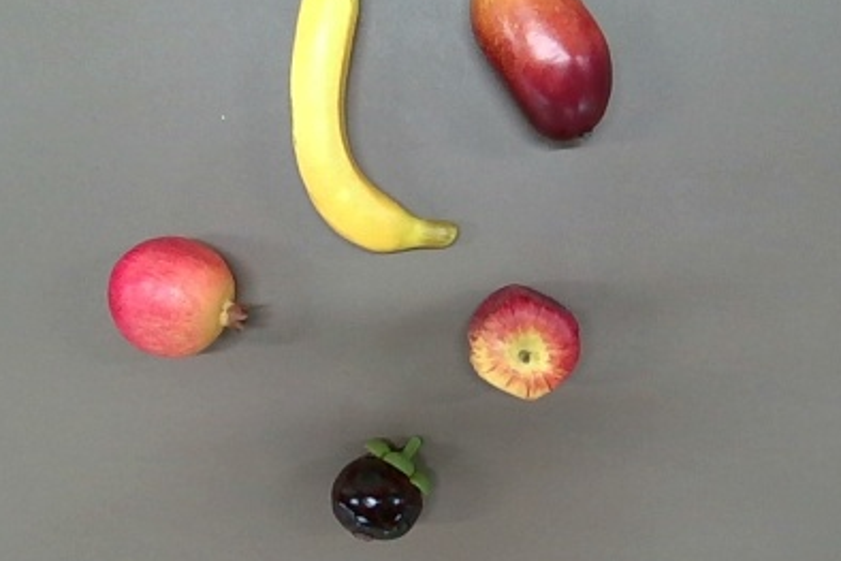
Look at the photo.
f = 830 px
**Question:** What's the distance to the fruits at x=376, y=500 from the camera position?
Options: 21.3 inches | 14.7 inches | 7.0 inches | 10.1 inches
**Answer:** 21.3 inches

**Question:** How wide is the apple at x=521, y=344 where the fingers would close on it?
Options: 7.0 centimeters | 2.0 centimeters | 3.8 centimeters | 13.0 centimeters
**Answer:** 7.0 centimeters

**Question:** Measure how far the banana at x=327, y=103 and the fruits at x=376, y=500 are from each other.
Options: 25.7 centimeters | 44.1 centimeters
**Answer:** 25.7 centimeters

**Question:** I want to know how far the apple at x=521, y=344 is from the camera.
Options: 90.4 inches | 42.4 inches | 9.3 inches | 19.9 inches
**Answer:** 19.9 inches

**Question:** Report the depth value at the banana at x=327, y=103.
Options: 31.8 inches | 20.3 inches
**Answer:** 20.3 inches

